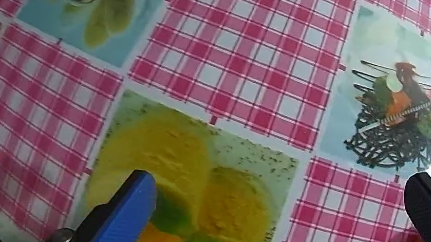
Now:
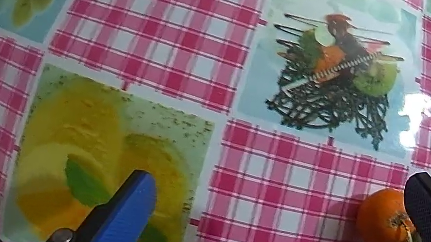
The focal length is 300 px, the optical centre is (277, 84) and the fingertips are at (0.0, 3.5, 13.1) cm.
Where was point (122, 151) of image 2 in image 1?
[208, 182]
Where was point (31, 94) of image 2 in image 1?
[108, 118]
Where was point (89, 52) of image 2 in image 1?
[175, 83]
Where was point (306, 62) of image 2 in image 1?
[379, 106]
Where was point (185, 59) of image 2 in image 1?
[273, 98]
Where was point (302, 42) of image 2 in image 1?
[376, 88]
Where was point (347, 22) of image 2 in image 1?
[413, 70]
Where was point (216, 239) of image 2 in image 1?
out of view
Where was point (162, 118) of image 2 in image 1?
[251, 153]
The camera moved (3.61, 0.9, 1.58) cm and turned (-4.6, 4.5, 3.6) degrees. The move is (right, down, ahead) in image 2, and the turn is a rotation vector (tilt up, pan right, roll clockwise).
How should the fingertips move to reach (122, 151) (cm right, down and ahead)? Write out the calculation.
Same point in image 1: (208, 182)
Lens distortion: too large to triangulate
Depth by eye ≈ 14.4 cm
Right of the camera ≈ -8.4 cm
Down from the camera ≈ 3.6 cm
From the fingertips = (right, down, depth) − fingertips = (-8.4, 3.6, 14.4) − (0.0, 3.5, 13.1) = (-8.4, 0.1, 1.3) cm
Is that point where the fingertips would close? no
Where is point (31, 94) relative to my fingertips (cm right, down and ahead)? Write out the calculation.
Same point in image 1: (108, 118)
Lens distortion: too large to triangulate
Depth by eye ≈ 13.5 cm
Right of the camera ≈ -14.8 cm
Down from the camera ≈ 0.6 cm
From the fingertips = (right, down, depth) − fingertips = (-14.8, 0.6, 13.5) − (0.0, 3.5, 13.1) = (-14.8, -2.9, 0.4) cm
Is that point where the fingertips would close? no
